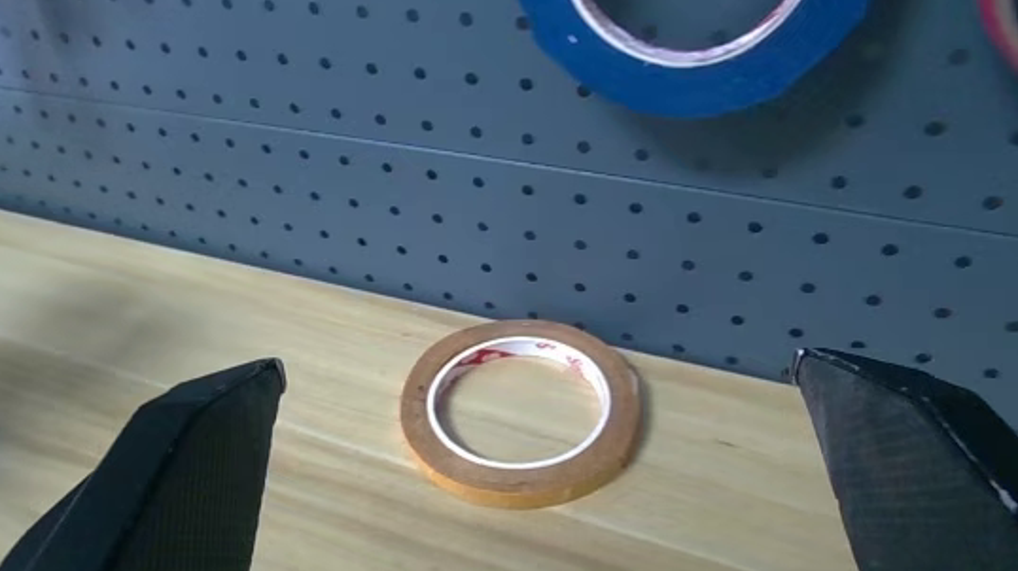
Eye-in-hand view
the tape at (491, 483) span across:
103 mm
